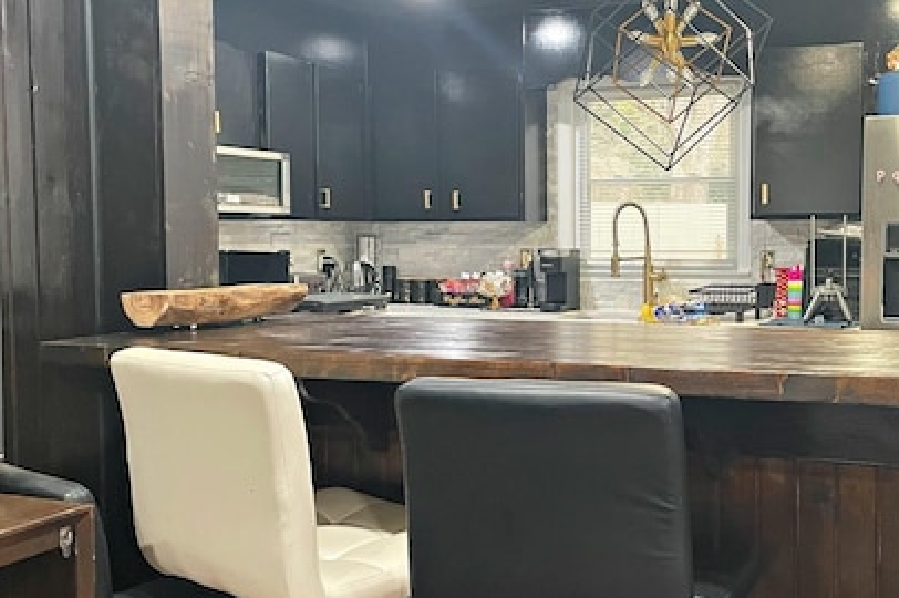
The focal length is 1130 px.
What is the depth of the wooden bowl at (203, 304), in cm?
226.0
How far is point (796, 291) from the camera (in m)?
5.38
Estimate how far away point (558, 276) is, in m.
5.86
